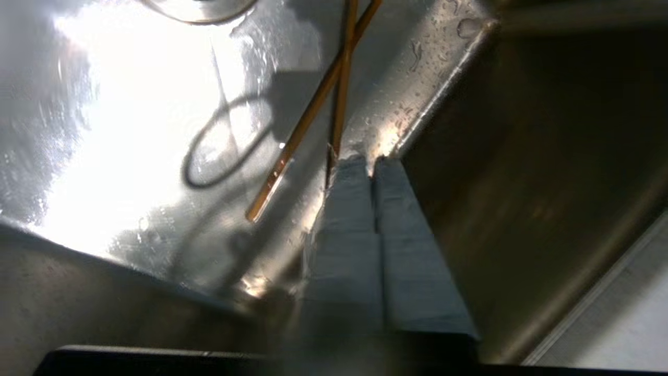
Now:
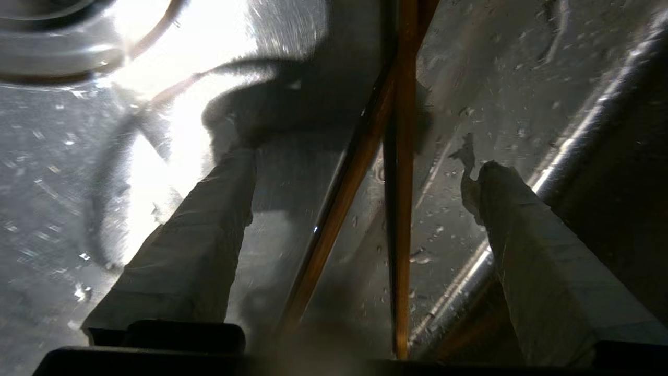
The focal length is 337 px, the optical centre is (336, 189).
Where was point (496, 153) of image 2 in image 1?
[390, 118]
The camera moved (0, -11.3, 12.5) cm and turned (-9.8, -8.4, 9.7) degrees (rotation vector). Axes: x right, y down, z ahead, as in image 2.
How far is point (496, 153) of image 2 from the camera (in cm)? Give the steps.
In image 1: (390, 118)
Lens distortion: small
With the camera's turn undone = (390, 118) rotated by (9.8, 8.4, -9.7) degrees = (427, 38)
Disparity in y = 38 - 153 = -115 px
Pixels from centre = 38 - 189 = -151 px
Depth = (focal length × move down - pixels from centre × move ahead) / disparity = (337 × (-11.3) - (-151) × 12.5) / (-115) = (-3808.1 - (-1887.5)) / (-115) = -1920.6 / (-115) = 16.7 cm
